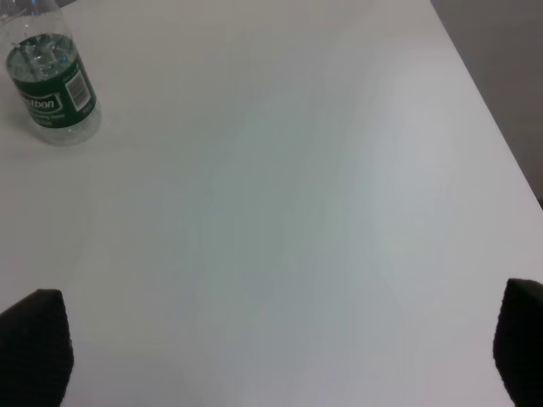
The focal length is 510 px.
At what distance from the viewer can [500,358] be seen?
121 millimetres

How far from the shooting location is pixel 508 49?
0.764 m

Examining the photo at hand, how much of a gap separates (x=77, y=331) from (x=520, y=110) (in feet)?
2.620

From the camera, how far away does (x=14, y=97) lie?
0.496 m

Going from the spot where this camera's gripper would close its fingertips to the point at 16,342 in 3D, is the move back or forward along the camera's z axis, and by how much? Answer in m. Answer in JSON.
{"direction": "back", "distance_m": 0.024}

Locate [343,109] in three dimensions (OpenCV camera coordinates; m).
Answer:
(0.070, -0.092, 0.484)

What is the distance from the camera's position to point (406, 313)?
0.360 m

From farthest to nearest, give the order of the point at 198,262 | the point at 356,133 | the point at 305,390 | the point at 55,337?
the point at 356,133
the point at 198,262
the point at 305,390
the point at 55,337

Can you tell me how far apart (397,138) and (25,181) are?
32.4 centimetres

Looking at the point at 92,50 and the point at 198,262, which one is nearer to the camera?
the point at 198,262

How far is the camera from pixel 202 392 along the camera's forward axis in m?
0.329

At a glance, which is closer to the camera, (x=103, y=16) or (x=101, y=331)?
(x=101, y=331)

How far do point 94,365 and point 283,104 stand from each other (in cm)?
28.2

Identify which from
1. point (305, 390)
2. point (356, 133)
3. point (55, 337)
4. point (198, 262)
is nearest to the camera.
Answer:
point (55, 337)

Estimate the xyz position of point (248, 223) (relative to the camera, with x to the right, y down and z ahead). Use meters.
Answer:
(-0.017, 0.013, 0.407)

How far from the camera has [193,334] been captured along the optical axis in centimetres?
35.2

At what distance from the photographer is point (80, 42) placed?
1.796ft

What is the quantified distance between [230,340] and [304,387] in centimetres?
5.8

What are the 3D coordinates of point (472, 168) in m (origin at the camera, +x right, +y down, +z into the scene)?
(0.173, -0.033, 0.439)

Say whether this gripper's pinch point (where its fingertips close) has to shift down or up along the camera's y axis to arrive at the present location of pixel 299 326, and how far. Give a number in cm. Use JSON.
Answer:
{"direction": "down", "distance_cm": 5.2}

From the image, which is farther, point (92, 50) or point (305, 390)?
point (92, 50)

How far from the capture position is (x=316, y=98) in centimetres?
49.3

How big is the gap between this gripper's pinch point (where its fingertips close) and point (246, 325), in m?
0.243

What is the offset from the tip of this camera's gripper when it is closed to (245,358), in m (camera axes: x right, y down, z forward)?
(-0.021, 0.070, 0.222)

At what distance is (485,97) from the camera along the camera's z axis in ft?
2.755

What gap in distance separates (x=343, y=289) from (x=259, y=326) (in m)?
0.067

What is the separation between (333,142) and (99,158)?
0.206 m
